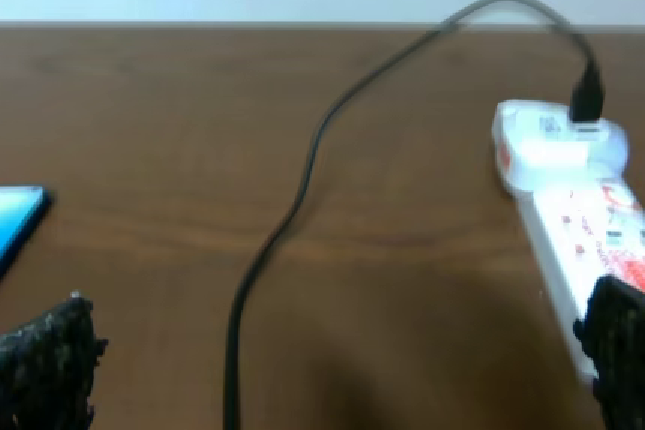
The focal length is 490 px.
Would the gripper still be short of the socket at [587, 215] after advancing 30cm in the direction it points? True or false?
False
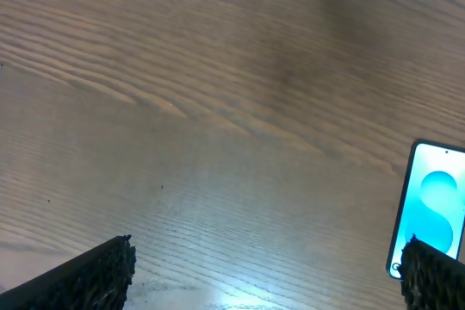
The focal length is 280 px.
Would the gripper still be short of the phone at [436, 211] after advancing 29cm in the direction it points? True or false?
False
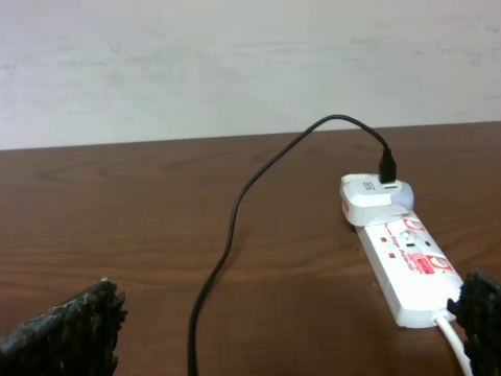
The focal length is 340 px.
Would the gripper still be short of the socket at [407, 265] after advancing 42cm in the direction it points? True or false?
False
